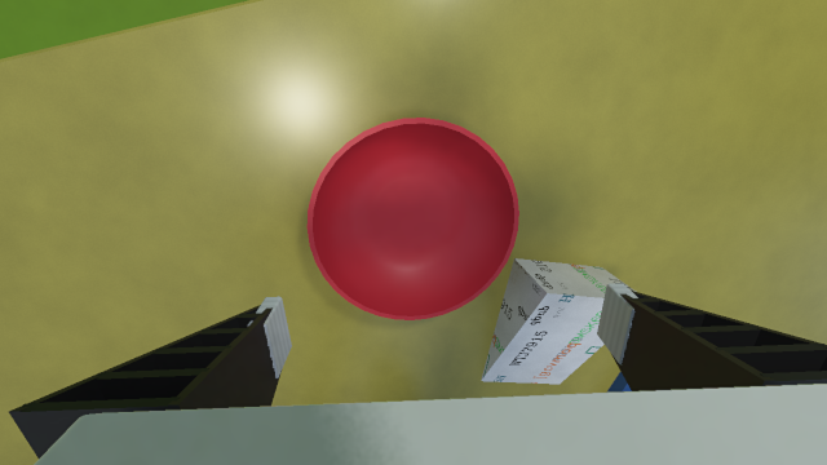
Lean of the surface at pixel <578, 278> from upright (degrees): 0°
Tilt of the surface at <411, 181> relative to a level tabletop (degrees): 0°
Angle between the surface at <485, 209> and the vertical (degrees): 44°
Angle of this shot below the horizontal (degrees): 69°
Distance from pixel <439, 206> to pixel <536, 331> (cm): 11 cm
